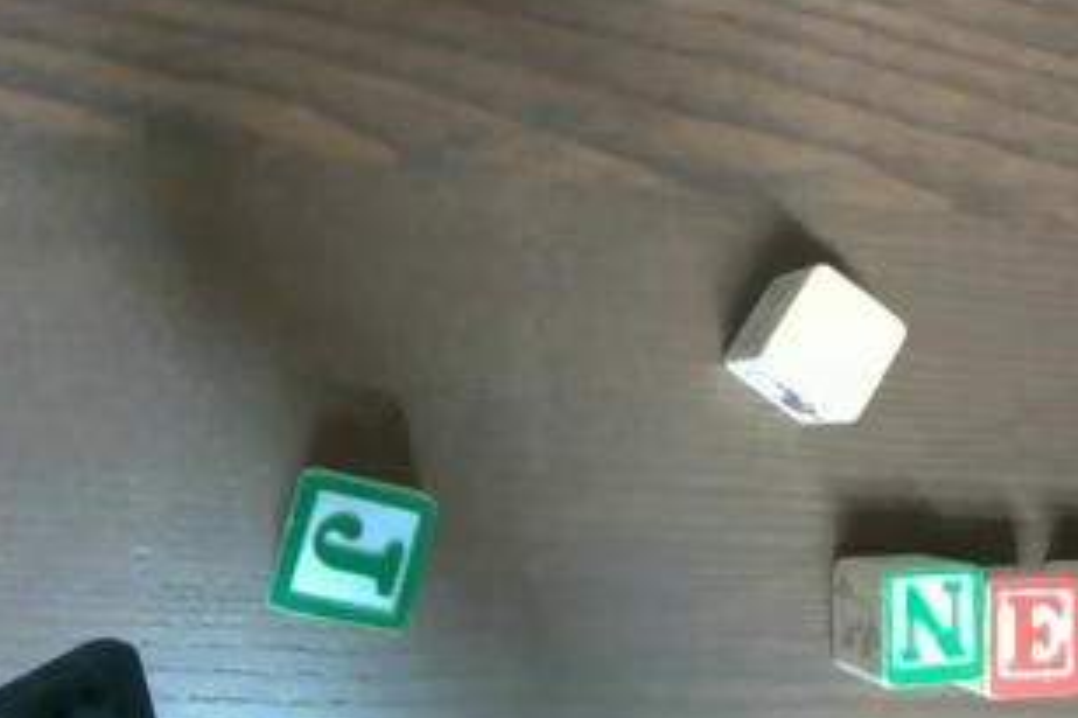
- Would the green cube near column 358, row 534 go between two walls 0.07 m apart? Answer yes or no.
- Yes
